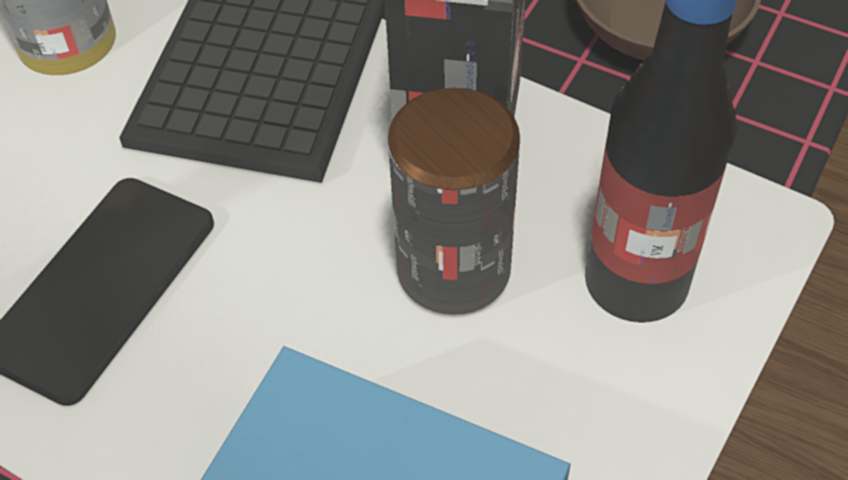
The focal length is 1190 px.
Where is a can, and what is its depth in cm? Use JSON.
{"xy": [454, 198], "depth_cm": 57.7}
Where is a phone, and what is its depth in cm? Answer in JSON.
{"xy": [99, 289], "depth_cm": 67.3}
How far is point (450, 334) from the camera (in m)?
0.661
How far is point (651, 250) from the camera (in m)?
0.607
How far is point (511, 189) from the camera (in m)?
0.599
